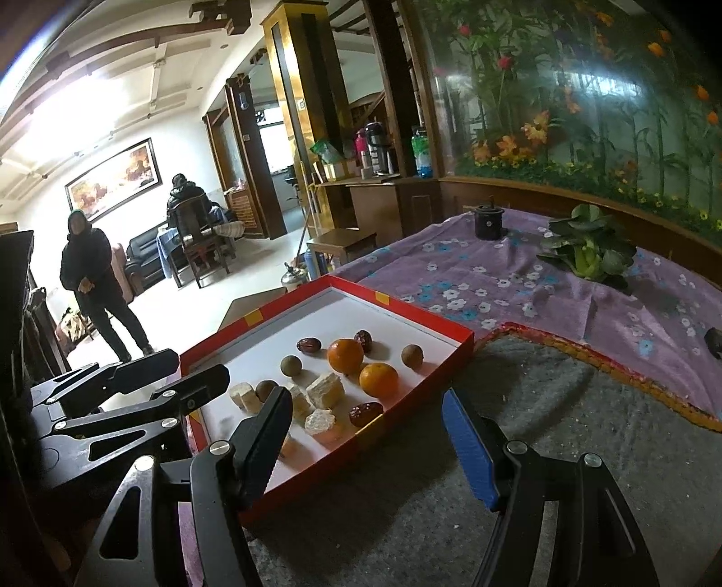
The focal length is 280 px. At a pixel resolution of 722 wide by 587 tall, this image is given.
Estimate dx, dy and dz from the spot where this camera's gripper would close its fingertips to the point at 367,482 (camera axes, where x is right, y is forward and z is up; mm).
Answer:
(2, 51, -82)

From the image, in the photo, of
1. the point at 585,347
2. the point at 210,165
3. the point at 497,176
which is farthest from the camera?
the point at 210,165

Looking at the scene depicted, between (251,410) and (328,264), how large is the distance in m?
1.962

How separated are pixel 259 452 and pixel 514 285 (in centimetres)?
39.3

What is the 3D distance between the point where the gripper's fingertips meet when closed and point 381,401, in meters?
0.113

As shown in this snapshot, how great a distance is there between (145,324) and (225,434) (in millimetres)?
3082

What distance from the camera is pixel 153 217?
3358 millimetres

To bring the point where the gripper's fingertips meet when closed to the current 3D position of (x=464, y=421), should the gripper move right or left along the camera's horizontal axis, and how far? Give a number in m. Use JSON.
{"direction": "right", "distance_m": 0.034}

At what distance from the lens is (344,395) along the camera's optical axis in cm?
24.1

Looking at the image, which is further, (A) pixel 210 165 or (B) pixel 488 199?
(A) pixel 210 165

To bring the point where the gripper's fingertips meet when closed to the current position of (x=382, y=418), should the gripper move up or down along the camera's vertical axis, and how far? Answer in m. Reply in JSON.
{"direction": "down", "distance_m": 0.034}

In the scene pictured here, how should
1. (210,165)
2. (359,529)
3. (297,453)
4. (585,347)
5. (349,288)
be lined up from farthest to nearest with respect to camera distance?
1. (210,165)
2. (349,288)
3. (585,347)
4. (297,453)
5. (359,529)

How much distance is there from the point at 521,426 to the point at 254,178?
392.7 centimetres

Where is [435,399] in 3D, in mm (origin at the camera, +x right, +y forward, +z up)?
(62, 231, -69)

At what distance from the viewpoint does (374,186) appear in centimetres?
154.1

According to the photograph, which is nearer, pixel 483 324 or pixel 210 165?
pixel 483 324

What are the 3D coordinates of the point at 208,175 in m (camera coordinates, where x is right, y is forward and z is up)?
(-2.689, 3.779, 2.520)

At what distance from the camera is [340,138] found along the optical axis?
1.891 meters

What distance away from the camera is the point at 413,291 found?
40.0 centimetres

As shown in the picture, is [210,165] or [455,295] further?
[210,165]

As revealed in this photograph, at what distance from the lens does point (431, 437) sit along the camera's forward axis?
20.3 centimetres

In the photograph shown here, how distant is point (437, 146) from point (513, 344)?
143.9 cm

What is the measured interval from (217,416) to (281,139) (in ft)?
15.482

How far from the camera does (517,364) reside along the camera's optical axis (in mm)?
242

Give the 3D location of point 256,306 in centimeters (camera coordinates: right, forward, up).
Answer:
(-43.1, 105.1, 5.9)

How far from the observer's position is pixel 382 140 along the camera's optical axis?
5.248 feet

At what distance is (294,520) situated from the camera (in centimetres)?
15.9
